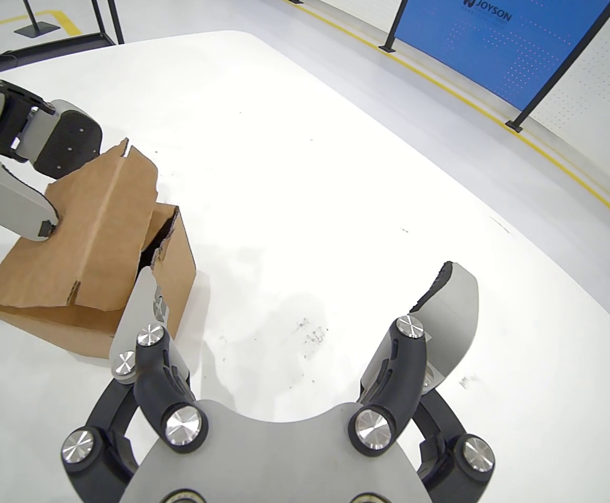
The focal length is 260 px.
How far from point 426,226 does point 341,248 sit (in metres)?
0.120

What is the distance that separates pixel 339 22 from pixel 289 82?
118.99 inches

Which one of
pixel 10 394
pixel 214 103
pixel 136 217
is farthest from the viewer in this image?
pixel 214 103

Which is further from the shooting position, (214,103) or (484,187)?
(484,187)

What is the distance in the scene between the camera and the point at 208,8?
2.240 m

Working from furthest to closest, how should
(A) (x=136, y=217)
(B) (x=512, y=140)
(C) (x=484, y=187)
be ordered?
(B) (x=512, y=140) > (C) (x=484, y=187) > (A) (x=136, y=217)

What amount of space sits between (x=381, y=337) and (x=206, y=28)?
2.723 meters

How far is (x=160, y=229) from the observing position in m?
0.148

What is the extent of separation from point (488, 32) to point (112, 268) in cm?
290.0

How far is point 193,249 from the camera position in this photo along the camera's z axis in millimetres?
236

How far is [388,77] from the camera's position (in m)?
2.082

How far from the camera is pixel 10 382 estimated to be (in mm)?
150

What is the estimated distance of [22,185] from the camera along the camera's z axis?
106 millimetres

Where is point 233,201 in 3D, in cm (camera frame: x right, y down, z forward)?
(-8.5, -5.2, 27.5)

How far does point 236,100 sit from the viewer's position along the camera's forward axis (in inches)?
14.93

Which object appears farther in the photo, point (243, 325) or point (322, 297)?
point (322, 297)

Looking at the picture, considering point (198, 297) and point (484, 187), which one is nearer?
point (198, 297)

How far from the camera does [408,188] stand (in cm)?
34.5

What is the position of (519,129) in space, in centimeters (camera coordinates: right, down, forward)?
(170.4, -96.6, 204.5)

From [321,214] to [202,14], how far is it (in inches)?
115.92

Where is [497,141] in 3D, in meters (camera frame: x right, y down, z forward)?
(1.379, -0.788, 1.865)

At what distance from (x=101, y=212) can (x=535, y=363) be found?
0.370 m

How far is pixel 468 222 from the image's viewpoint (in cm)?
33.3
